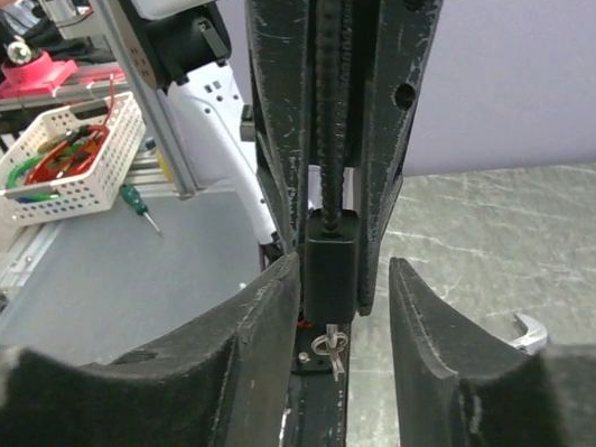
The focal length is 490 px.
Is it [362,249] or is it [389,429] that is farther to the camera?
[389,429]

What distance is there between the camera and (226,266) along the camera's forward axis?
733mm

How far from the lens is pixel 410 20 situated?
15.6cm

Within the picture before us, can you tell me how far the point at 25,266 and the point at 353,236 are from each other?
2.641 ft

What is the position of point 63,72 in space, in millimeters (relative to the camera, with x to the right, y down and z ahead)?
(-596, -389, 1313)

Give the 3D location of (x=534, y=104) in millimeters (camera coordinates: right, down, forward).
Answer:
(370, -186, 713)

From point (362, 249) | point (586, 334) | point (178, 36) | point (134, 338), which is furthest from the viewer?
point (134, 338)

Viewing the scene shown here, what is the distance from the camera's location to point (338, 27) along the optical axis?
15.7 centimetres

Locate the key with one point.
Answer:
(329, 344)

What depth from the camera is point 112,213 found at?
0.888 metres

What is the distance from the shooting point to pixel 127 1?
46.5 cm

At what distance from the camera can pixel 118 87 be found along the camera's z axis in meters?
1.182

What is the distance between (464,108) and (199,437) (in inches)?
29.50

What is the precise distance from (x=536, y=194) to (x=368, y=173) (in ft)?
2.099

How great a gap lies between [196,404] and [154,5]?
455 mm

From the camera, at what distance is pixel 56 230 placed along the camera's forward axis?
884 mm

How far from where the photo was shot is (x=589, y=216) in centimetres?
65.6

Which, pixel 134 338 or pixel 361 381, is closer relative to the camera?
pixel 361 381
